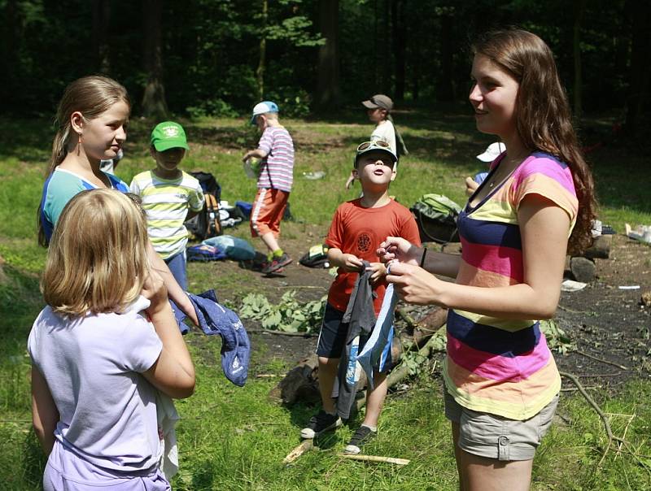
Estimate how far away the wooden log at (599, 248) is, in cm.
860.2
